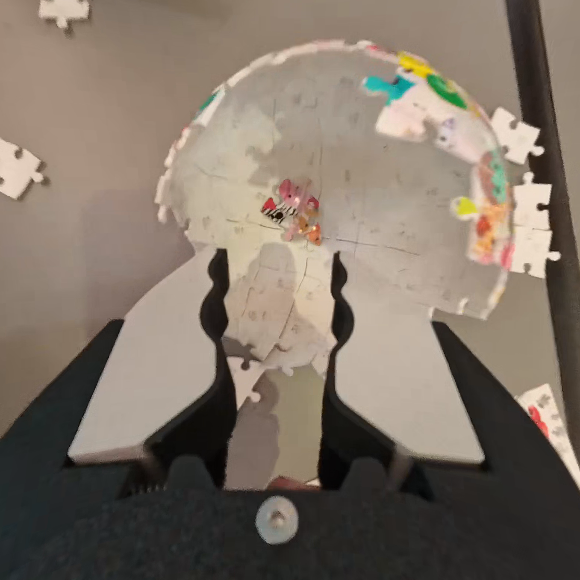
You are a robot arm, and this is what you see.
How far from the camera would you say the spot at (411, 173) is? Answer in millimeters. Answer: About 105 mm.
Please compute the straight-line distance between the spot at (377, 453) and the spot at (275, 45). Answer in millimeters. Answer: About 229 mm.
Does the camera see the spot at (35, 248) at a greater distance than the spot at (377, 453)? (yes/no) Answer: Yes.
